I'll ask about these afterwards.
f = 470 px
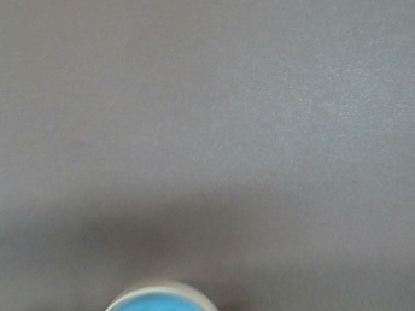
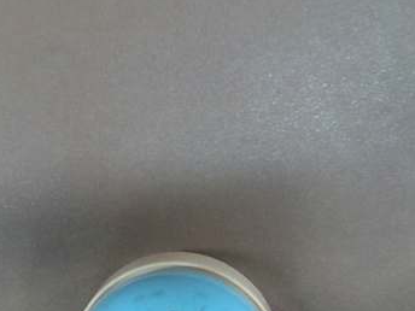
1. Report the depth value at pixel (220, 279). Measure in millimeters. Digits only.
125
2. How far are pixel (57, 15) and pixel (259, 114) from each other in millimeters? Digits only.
71
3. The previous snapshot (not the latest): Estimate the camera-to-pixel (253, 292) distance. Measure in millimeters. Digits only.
214
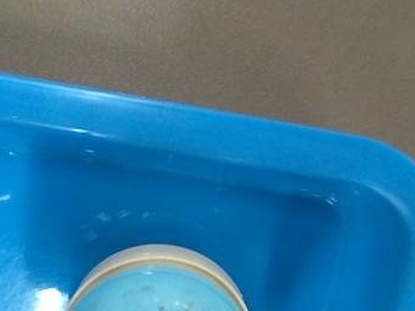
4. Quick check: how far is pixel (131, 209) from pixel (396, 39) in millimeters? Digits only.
111
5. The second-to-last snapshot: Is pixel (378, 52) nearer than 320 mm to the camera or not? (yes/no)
yes
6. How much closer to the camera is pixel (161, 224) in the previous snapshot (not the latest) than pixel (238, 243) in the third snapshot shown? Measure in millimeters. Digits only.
22
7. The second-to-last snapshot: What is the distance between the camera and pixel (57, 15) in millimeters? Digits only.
148
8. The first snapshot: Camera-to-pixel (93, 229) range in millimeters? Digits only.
218
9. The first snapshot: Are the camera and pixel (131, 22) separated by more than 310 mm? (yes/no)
no
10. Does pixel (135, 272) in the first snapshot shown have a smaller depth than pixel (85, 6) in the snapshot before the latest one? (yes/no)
no
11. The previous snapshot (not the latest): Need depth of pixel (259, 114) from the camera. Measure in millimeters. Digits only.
145
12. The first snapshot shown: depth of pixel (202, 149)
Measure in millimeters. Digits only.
217
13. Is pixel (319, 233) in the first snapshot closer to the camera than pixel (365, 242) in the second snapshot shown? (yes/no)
no
